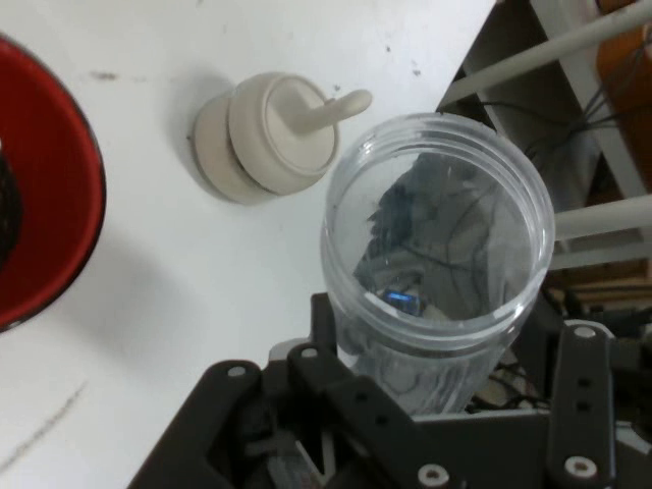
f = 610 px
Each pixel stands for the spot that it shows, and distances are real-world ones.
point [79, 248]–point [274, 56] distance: 264 mm
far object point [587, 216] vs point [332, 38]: Point [587, 216]
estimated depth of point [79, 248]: 308 mm
